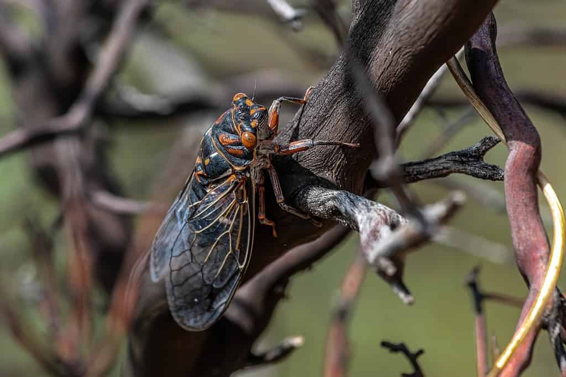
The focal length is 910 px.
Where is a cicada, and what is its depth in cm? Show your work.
Position in the image: (221, 211)
Edge pixels: (175, 320), (279, 97)
Size in pixels = √((279 - 175)² + (320 - 97)²) = 246 px
Real size ≈ 3.8 cm
Depth = focal length · real size / size in pixels = 910 · 3.8 / 246 = 14.1 cm
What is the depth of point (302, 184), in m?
0.12
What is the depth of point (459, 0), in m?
0.10
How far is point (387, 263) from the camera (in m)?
0.09
